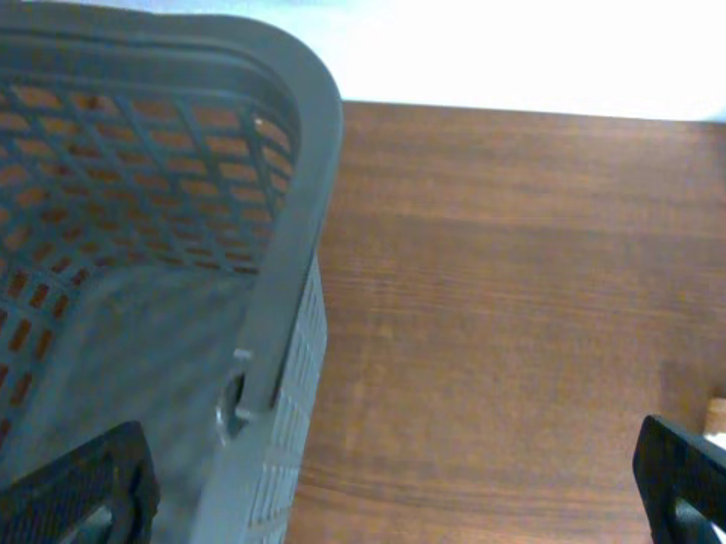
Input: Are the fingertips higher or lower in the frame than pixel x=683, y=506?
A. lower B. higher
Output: B. higher
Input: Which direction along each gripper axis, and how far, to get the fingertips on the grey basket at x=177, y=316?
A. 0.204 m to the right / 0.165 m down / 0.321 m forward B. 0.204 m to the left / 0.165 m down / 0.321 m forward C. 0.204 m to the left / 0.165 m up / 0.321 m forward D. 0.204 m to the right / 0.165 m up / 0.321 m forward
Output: B. 0.204 m to the left / 0.165 m down / 0.321 m forward
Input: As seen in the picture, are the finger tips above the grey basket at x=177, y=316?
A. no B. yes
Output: A. no
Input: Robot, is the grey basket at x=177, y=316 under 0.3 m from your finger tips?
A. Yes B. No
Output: B. No
